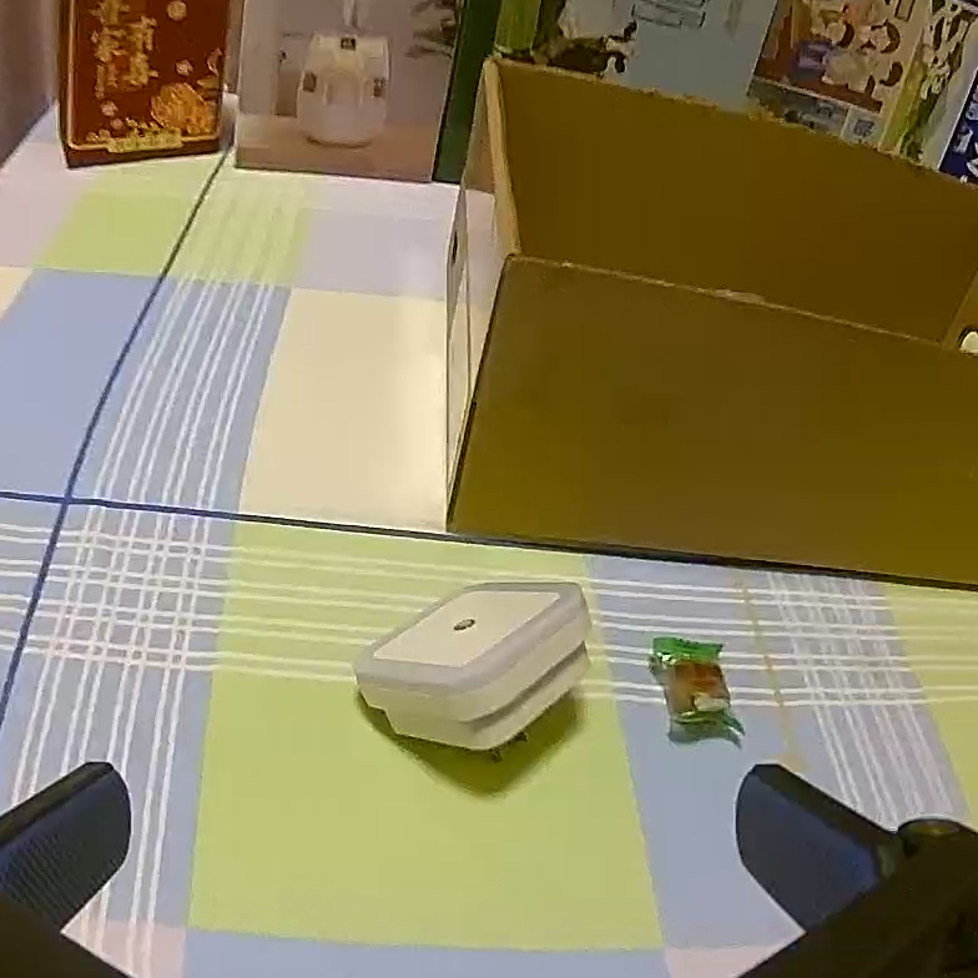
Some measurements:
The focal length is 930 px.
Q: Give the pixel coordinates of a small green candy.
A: column 694, row 686
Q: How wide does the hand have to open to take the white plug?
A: 7.6 centimetres
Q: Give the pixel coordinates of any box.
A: column 772, row 426
